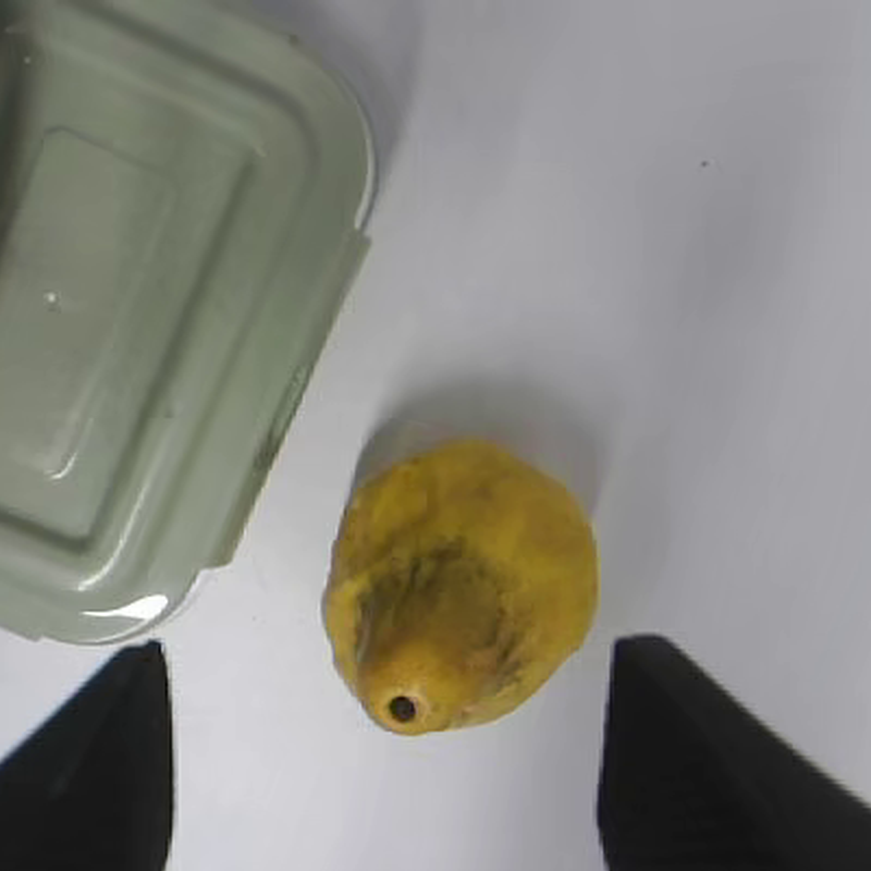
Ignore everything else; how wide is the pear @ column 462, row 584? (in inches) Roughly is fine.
It's about 3 in across.
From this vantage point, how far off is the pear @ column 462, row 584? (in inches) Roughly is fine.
I'd estimate 9 in.
